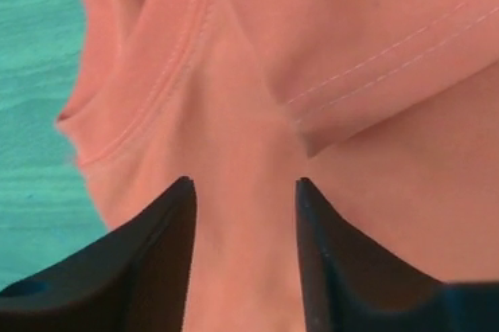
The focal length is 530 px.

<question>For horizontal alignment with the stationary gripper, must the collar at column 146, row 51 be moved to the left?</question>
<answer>No.</answer>
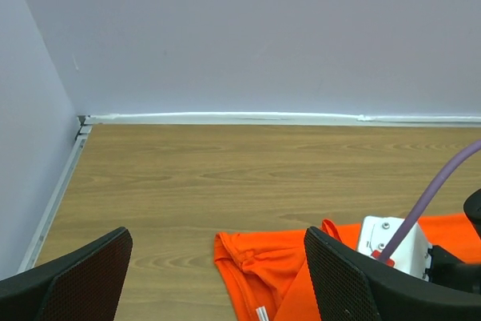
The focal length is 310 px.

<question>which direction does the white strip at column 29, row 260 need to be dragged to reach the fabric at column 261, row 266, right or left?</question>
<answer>right</answer>
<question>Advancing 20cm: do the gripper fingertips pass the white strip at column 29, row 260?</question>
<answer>Yes.</answer>
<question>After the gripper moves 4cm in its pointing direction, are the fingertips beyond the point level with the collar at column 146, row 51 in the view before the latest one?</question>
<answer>No.</answer>
